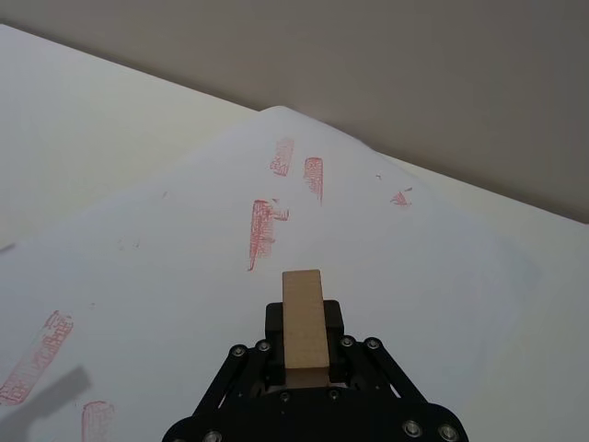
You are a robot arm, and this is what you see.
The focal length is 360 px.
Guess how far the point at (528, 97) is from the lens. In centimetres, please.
24.0 cm
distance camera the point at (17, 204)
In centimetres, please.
22.9 cm
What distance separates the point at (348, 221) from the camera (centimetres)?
24.9 cm
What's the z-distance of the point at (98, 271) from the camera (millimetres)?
207 mm
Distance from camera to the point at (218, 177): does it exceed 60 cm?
No
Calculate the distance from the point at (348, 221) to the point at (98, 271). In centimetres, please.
15.8 cm
